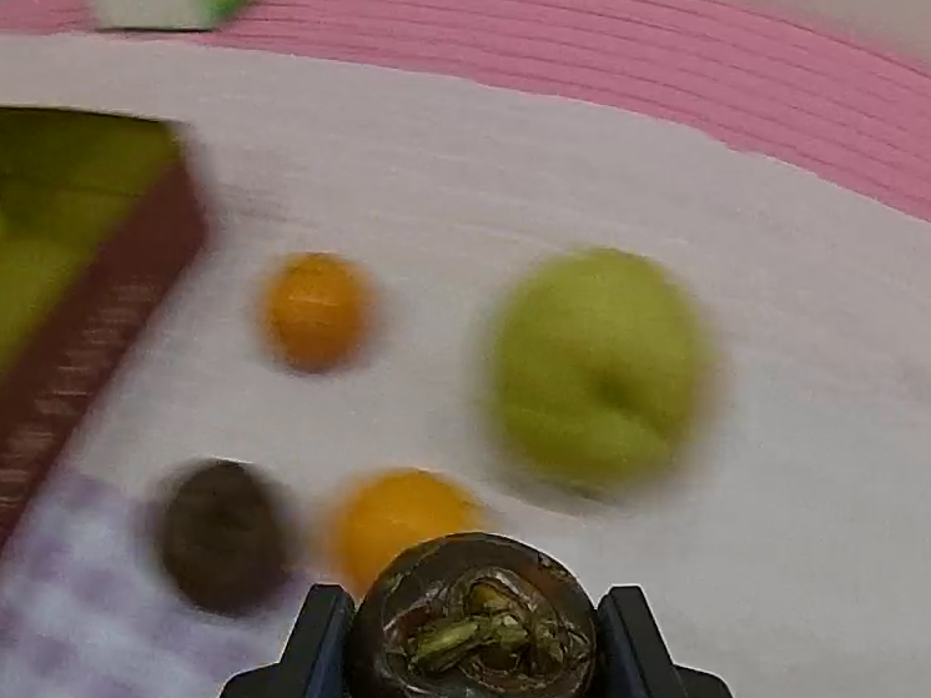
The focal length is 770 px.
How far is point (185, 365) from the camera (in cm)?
25.7
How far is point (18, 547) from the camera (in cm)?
21.8
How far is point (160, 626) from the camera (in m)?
0.204
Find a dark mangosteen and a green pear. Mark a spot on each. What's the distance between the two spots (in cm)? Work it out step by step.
Dark mangosteen: pixel (473, 658), depth ≈ 10.4 cm
Green pear: pixel (598, 365), depth ≈ 19.0 cm
Gap in the image plane ≈ 5.6 cm
Depth gap = 19.0 − 10.4 = 8.6 cm
Straight-line distance = √(gap in the image plane² + depth gap²) = √(5.6² + 8.6²) = 10.3 cm
